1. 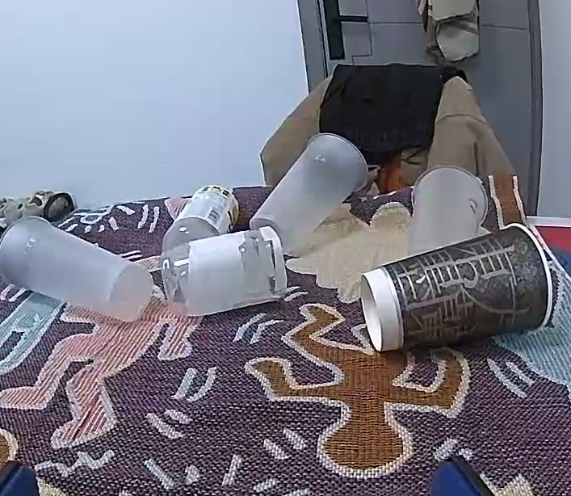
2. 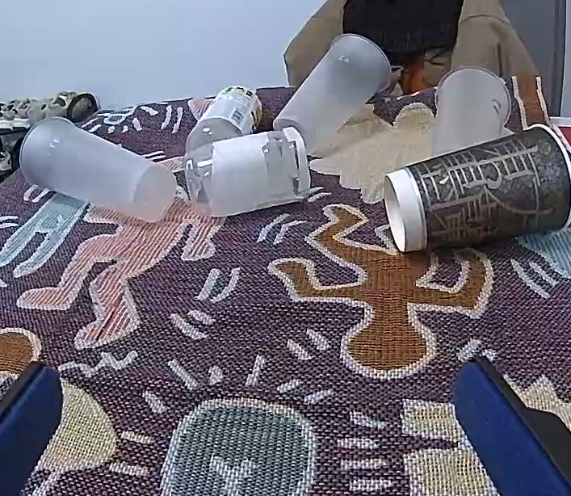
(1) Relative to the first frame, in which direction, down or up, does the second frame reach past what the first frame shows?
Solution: down
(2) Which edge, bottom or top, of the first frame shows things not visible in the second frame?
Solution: top
